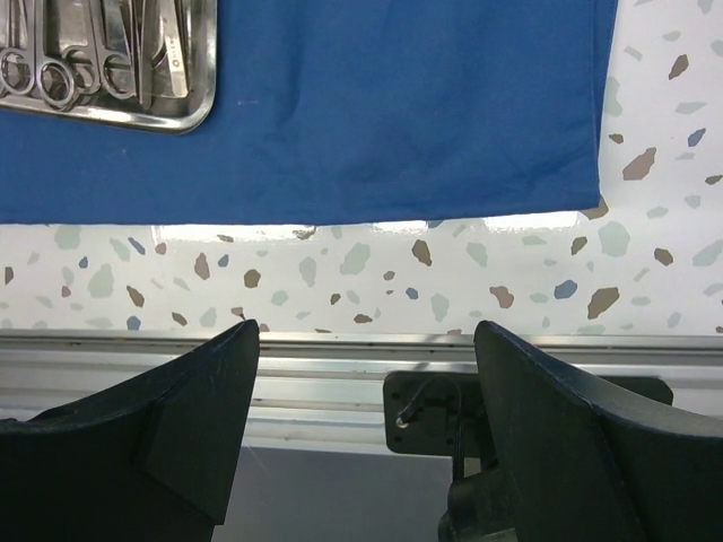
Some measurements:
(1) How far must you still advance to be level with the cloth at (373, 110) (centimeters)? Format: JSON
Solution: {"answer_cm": 16.4}
